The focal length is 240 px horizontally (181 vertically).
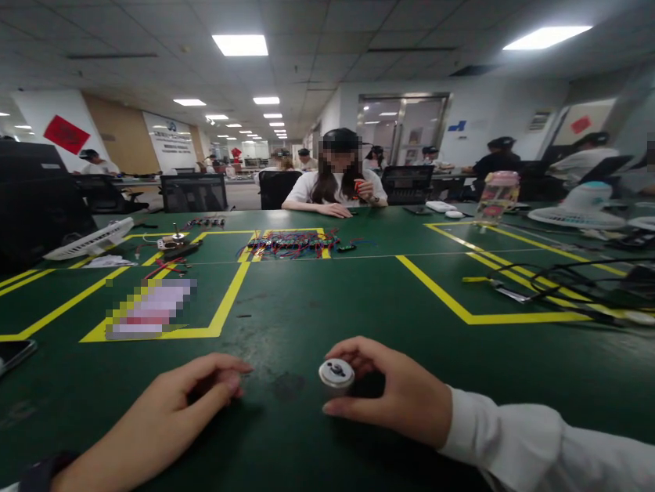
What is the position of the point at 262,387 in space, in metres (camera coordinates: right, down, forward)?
(-0.071, 0.202, 0.259)

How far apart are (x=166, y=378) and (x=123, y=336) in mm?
195

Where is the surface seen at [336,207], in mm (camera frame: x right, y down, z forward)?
(31, -208, 989)

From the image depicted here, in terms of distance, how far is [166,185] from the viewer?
1.706m

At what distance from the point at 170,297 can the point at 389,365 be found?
0.363m

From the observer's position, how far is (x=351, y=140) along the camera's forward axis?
1.100 m

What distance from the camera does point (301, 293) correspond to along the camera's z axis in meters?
0.445

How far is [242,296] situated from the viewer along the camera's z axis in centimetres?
42.6

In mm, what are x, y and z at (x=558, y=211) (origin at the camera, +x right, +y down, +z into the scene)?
(768, -157, 915)

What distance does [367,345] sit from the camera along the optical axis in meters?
0.248

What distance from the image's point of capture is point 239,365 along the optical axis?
9.12 inches

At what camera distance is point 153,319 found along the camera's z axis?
0.350m

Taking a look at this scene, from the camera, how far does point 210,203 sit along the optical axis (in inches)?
145.77

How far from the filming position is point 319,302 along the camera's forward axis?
42.1 centimetres
